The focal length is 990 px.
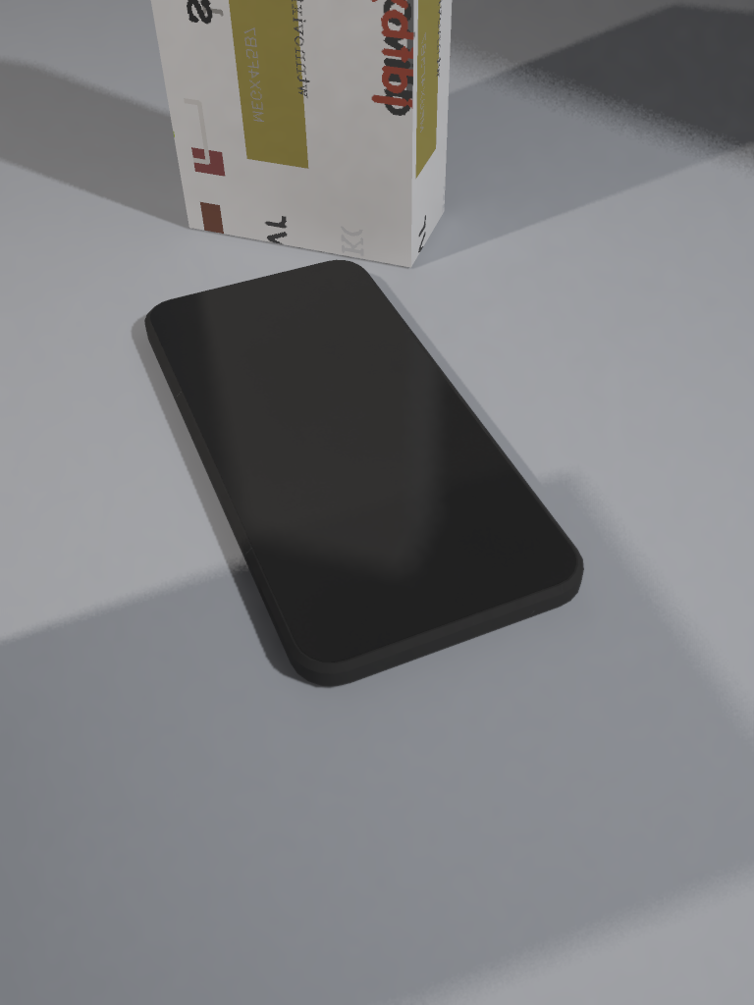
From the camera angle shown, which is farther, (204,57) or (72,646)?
(204,57)

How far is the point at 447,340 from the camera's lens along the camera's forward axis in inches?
12.35

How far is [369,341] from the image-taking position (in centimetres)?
30.0

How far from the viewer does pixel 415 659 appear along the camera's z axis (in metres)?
0.227

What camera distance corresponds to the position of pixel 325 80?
0.304 metres

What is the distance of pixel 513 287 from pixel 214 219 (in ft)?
0.362

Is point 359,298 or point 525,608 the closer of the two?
point 525,608

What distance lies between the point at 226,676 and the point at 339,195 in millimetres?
178

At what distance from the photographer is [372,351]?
0.973 feet

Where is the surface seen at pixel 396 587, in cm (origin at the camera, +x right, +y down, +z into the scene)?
(0.5, 2.0, 23.3)

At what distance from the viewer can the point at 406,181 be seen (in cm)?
31.9

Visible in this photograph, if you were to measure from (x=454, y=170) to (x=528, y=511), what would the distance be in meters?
0.194

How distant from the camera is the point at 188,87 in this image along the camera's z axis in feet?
1.057

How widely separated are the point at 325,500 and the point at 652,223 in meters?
0.185

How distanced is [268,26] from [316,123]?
3.1 centimetres

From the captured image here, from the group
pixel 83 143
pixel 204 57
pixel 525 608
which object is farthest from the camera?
pixel 83 143

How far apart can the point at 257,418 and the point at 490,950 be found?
151 millimetres

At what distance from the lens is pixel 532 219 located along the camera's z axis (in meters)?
0.364

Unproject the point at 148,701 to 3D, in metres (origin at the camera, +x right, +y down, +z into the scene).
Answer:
(-0.051, 0.045, 0.222)

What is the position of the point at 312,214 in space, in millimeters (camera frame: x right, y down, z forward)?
(-22, -99, 340)

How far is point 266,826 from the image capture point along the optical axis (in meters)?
0.201

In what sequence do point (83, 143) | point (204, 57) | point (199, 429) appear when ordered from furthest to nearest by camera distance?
point (83, 143) > point (204, 57) > point (199, 429)
